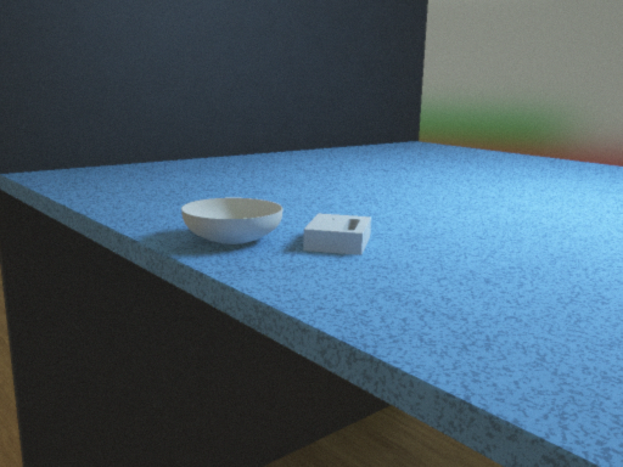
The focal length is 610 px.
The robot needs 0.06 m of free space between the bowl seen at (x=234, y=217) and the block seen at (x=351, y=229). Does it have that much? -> No
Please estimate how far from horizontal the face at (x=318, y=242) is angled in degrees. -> 90
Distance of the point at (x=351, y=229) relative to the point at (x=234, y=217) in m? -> 0.15
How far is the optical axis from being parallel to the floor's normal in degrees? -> 75
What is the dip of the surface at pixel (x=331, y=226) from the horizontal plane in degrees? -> 2
